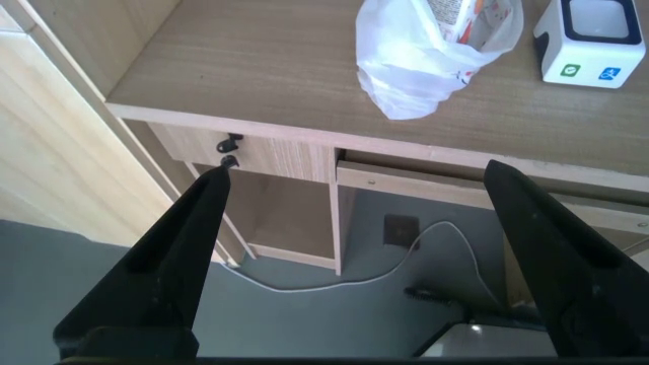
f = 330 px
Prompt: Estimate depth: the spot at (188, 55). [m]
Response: roughly 0.505 meters

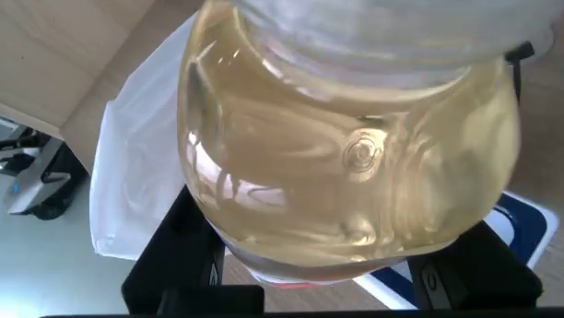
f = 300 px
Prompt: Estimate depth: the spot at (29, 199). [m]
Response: roughly 1.559 meters

